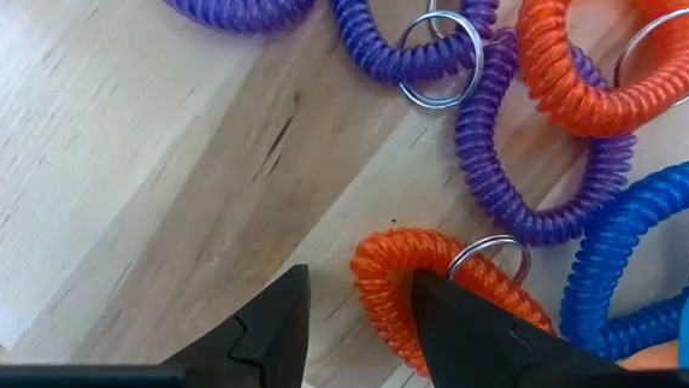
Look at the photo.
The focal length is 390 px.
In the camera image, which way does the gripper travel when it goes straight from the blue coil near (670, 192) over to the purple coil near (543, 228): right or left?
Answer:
Left.
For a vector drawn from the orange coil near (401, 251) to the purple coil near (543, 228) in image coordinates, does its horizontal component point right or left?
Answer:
Right.
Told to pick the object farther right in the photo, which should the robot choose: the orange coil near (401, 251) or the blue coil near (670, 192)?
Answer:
The blue coil.
